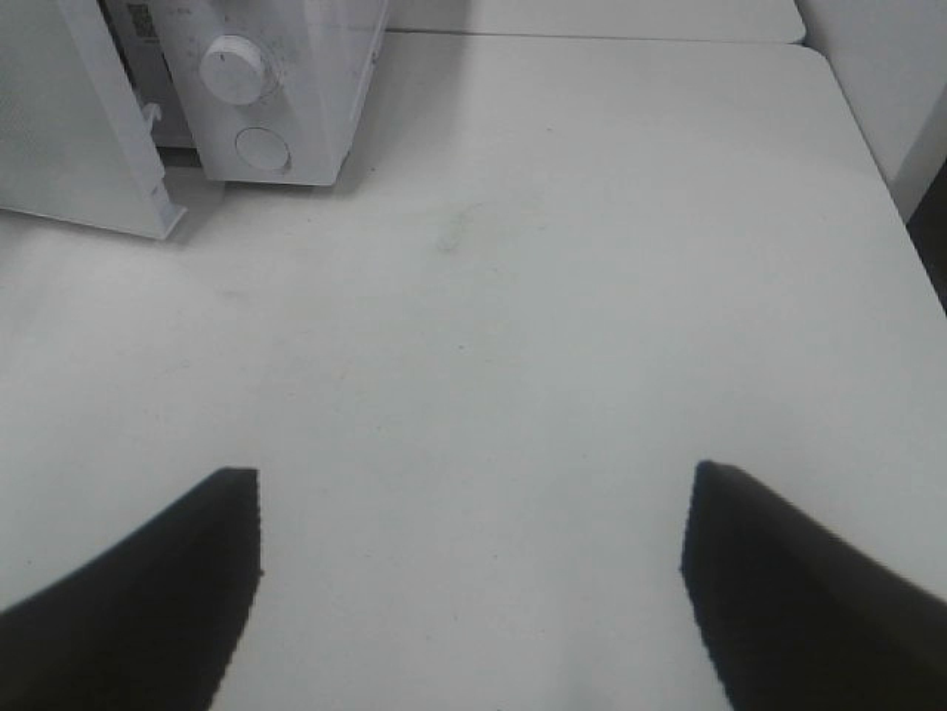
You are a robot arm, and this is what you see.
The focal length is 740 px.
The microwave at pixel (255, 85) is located 388mm from the end effector's fingertips.
